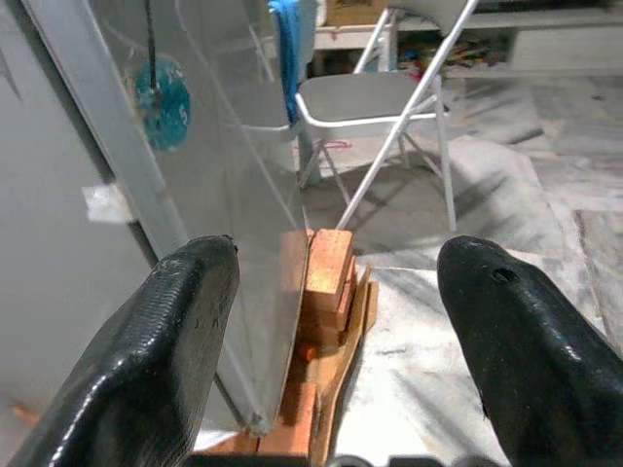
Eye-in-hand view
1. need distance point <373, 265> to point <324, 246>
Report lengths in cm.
roughly 27.1 cm
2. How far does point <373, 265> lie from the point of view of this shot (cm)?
roughly 115.1 cm
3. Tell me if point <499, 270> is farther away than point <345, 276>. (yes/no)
no
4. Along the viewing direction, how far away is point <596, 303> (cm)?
roughly 97.9 cm
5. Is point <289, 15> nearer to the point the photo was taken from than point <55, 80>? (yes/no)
no
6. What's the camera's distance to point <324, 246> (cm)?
roughly 93.1 cm
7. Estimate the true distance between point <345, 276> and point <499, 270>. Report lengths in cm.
roughly 85.8 cm
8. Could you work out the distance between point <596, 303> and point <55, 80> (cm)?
roughly 115.9 cm
